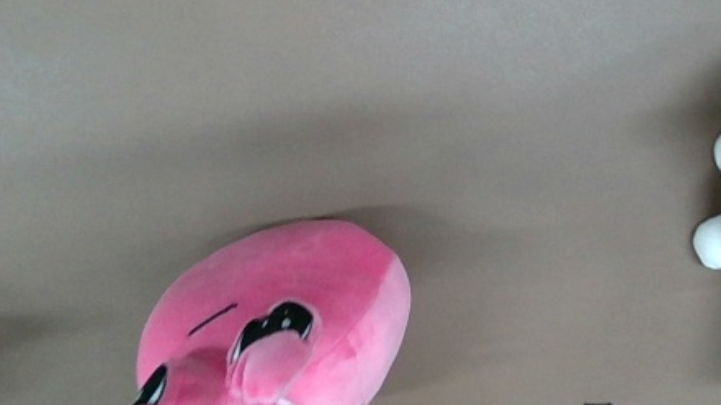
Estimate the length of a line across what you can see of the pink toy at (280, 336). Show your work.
Physical span ≈ 16.0 cm
Edge pixels: (143, 336), (403, 336)
Span in the image = 403 - 143 = 260 px
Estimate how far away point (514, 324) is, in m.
0.509
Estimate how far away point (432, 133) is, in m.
0.476
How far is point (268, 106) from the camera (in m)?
0.470
